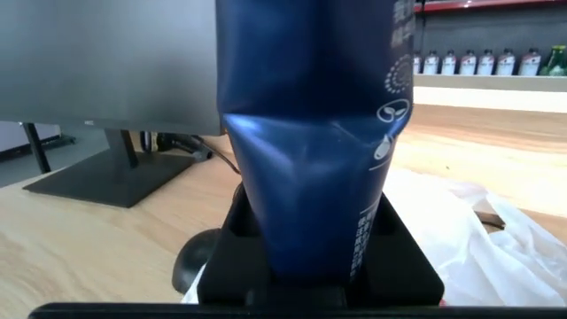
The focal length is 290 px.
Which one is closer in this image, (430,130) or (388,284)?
(388,284)

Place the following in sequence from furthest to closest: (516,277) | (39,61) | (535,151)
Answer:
1. (39,61)
2. (535,151)
3. (516,277)

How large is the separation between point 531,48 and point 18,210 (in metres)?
1.988

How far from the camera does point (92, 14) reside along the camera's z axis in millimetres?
439

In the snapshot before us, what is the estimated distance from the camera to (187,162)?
1.846 ft

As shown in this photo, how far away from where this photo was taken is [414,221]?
0.994 ft

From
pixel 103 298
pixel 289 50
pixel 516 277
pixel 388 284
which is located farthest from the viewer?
pixel 103 298

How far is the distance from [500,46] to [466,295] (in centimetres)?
167.0

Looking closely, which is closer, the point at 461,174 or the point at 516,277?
the point at 516,277

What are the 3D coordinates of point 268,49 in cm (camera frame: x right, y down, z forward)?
(-0.2, -1.7, 4.5)

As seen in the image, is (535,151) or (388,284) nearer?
(388,284)

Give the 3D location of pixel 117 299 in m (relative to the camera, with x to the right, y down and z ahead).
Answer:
(-0.167, 0.141, 0.290)

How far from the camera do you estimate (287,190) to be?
54mm

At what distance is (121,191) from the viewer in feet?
1.539

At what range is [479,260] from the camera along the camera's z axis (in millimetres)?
257

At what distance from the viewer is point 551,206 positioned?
1.267 ft

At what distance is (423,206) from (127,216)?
15.49 inches

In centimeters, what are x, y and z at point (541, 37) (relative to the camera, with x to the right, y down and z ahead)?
(124.0, -58.3, 138.3)

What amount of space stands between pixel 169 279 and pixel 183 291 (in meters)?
0.030

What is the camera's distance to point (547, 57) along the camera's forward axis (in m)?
1.363

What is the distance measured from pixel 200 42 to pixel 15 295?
1.184 feet

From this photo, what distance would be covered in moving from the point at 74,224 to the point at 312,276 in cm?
45.9

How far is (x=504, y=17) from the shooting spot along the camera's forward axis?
4.613 feet
